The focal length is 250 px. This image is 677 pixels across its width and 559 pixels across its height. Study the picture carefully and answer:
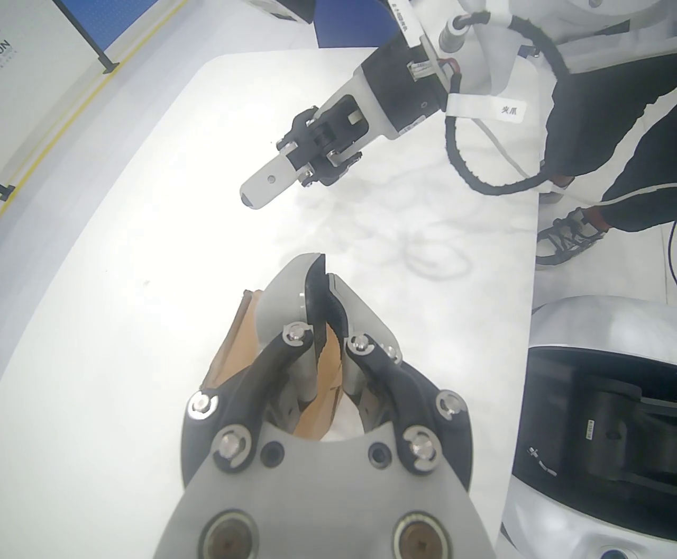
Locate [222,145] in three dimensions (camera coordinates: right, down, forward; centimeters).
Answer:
(-16.4, -20.7, 38.4)

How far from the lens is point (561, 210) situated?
2.968ft

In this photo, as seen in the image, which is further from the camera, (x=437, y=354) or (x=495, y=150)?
(x=495, y=150)

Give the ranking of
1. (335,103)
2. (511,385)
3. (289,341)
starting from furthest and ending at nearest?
(511,385), (335,103), (289,341)

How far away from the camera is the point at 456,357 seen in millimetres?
218

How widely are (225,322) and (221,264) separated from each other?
0.072 metres

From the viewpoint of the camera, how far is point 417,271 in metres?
0.253

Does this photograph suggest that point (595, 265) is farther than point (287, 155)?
Yes

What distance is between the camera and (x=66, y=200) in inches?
61.41

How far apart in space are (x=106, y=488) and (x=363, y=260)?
1.179 feet

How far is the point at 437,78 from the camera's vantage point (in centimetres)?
13.9

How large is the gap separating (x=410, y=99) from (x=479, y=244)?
0.160 m

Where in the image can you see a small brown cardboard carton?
[231,349]

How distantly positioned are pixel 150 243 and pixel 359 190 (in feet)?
0.954

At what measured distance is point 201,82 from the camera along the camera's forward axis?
461 mm

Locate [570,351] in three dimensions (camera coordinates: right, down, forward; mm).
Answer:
(494, 147, 488)

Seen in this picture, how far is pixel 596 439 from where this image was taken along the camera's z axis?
0.476 metres

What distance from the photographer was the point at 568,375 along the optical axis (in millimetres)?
536
